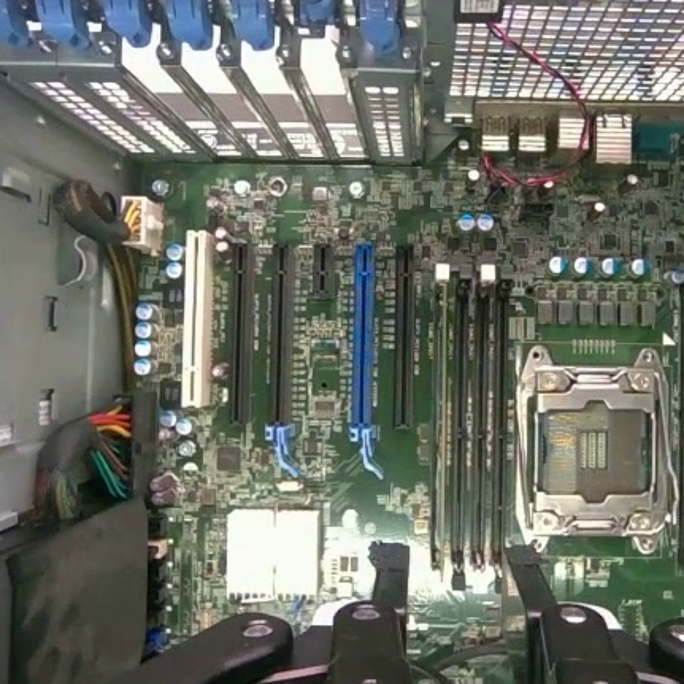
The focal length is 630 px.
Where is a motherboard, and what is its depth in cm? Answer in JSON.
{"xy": [443, 362], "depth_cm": 31.4}
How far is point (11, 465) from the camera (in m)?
0.23
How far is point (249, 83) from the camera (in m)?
0.23
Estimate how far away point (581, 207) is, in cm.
32.0
